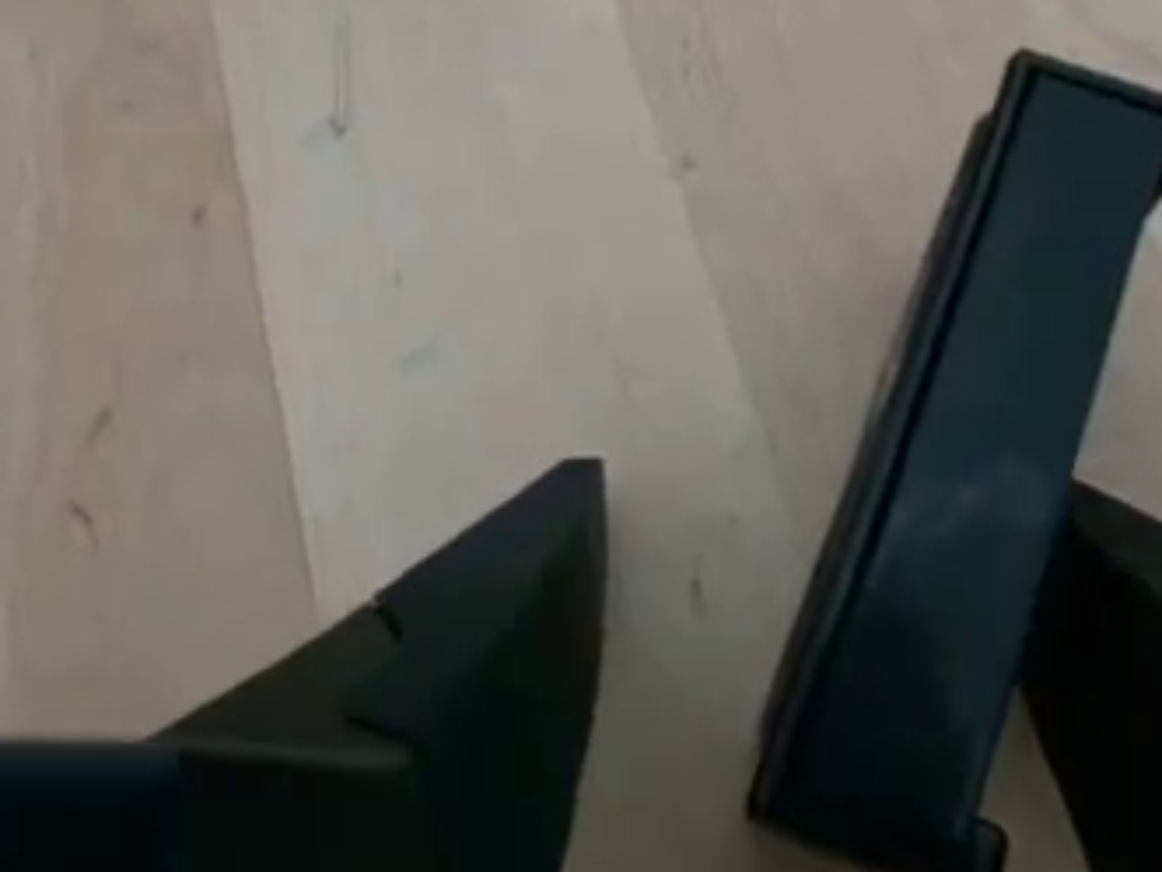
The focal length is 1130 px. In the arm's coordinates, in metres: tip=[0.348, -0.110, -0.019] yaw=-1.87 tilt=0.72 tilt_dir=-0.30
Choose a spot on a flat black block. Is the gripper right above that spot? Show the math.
Flat black block: pixel (985, 502)
Spot straight below the gripper: (798, 506)
Error right in the image ≈ 0.010 m
Error up in the image ≈ -0.005 m
Image right, in the arm's axes = (cos(yaw), sin(yaw)) = (cos(-1.87), sin(-1.87)) = (-0.295, -0.956)
Image up, in the arm's axes = (-sin(yaw), cos(yaw)) = (0.956, -0.295)
Move = error right × image right + error up × image up = 0.010 × (-0.295, -0.956) + (-0.005) × (0.956, -0.295) = (-0.008, -0.008) m
Goal = tip + move = (0.348, -0.110) + (-0.008, -0.008) = (0.340, -0.118) m
Length of the move = √((-0.008)² + (-0.008)²) = 0.011 m
Lined up (within 0.02 m)? 0.011 < 0.02, so yes
